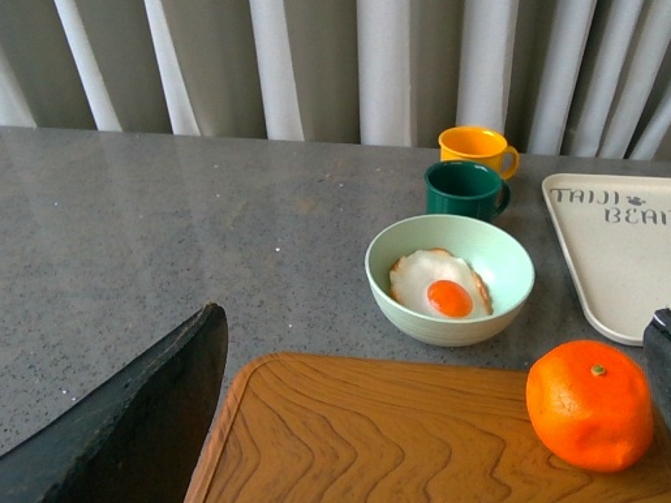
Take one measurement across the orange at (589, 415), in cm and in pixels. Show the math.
Actual span ≈ 7.3 cm
Opposite edges: (589, 340), (589, 469)
Apparent span = 469 - 340 = 129 px
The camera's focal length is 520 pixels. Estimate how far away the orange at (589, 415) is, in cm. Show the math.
Depth = focal length × actual span / apparent span = 520 × 7.3 / 129 = 29.4 cm
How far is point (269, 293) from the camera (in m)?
0.451
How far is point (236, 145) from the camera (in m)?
0.700
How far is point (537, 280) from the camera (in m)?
0.472
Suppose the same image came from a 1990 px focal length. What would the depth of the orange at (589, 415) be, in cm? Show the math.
Depth = focal length × actual span / apparent span = 1990 × 7.3 / 129 = 112.6 cm
